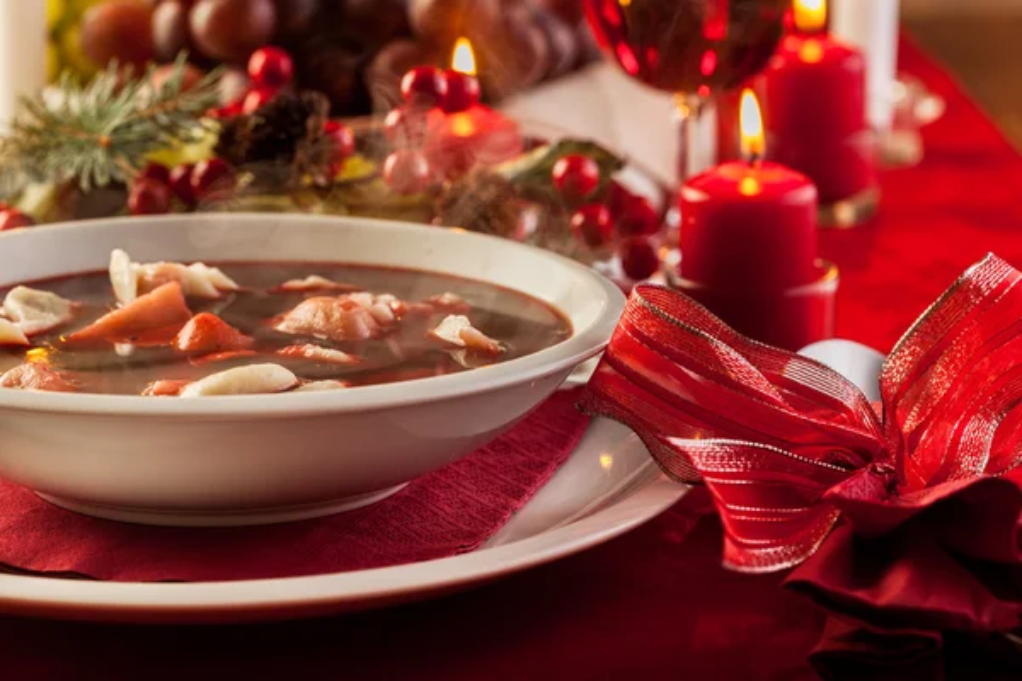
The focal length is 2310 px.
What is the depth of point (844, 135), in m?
1.04
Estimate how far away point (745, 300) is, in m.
0.79
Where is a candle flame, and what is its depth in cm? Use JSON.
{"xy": [752, 126], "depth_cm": 81.5}
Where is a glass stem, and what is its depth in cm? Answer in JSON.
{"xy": [695, 135], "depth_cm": 99.3}
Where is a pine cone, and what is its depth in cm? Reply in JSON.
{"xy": [280, 135], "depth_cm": 85.3}
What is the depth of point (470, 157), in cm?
87.3
